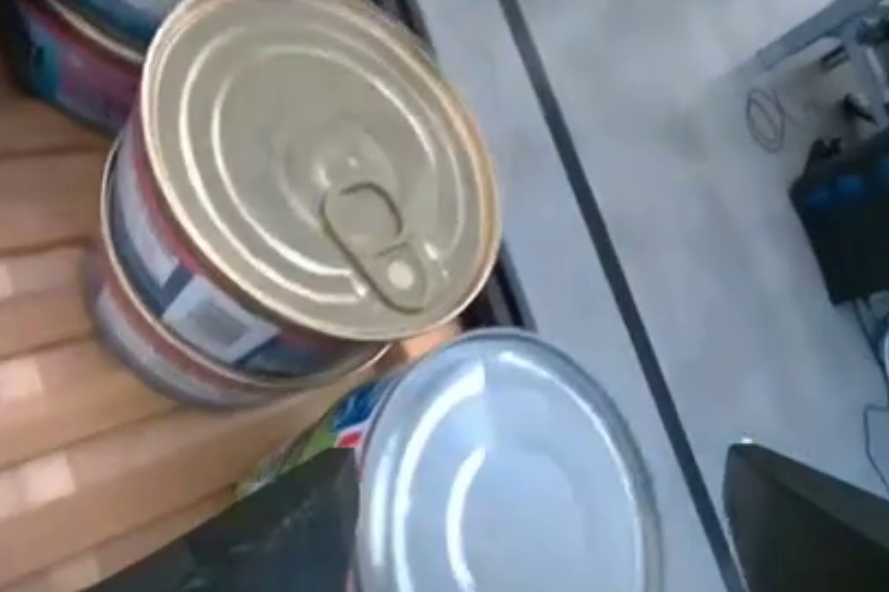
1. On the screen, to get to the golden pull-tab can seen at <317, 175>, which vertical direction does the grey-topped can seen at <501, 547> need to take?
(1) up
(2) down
1
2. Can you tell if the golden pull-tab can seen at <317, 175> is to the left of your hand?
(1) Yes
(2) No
1
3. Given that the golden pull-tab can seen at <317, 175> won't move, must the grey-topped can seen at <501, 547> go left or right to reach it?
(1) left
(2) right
1
